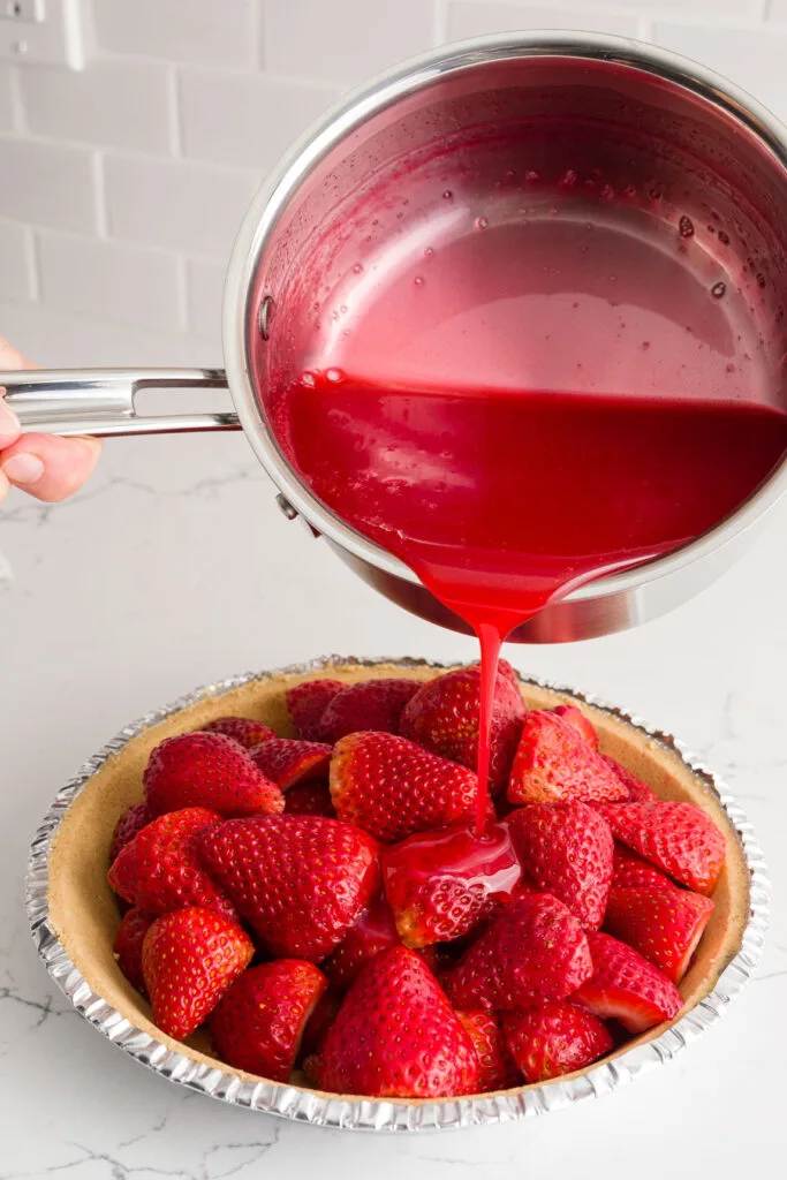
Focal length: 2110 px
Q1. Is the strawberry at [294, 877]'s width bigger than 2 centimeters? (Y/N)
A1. Y.

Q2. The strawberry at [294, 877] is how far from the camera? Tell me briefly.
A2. The strawberry at [294, 877] lies at roughly 62 centimeters from the camera.

